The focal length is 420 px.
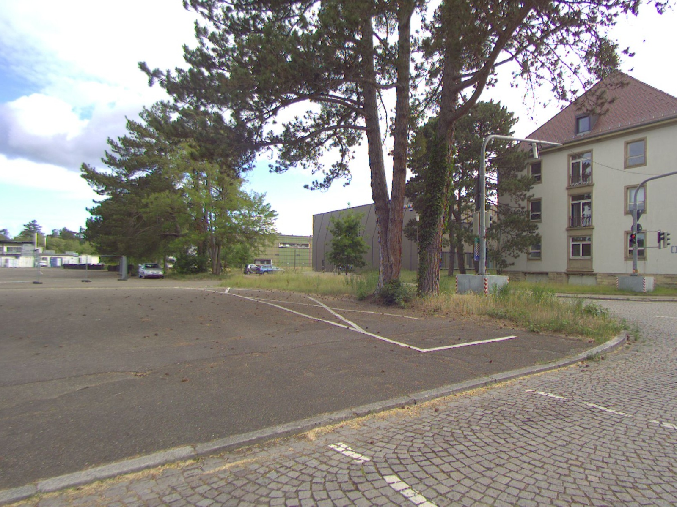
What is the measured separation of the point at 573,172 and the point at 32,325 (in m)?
41.6

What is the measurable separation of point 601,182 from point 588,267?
22.4ft

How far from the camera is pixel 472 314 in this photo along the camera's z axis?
10.4m

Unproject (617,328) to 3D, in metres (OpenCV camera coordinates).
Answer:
(6.04, 1.58, 8.95)

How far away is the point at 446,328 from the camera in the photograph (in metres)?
8.83

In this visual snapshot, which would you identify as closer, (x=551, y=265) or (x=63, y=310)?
(x=63, y=310)

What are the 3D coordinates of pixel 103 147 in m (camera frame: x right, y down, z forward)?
(-24.57, -10.65, 44.03)

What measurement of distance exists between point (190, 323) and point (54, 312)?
3.43 m

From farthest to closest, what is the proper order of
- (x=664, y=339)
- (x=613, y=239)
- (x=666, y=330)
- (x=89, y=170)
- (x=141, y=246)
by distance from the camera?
1. (x=141, y=246)
2. (x=89, y=170)
3. (x=613, y=239)
4. (x=666, y=330)
5. (x=664, y=339)

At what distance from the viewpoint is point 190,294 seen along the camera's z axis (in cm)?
1346

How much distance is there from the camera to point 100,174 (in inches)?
1635

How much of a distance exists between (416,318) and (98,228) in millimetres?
40151

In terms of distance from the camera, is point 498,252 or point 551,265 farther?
point 551,265

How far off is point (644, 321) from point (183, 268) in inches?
1502

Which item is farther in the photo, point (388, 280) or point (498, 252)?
point (498, 252)

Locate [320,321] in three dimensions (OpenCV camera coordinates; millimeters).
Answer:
(-383, 1453, 9243)

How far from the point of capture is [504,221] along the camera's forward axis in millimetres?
34995

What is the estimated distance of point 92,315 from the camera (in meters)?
9.16

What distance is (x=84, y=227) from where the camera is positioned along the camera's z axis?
44.0 m

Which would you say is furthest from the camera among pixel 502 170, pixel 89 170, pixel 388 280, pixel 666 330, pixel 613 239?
pixel 89 170

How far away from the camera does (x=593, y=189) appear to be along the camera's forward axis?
34756 mm

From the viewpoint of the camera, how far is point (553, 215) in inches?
1484

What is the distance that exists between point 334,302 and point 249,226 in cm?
2944
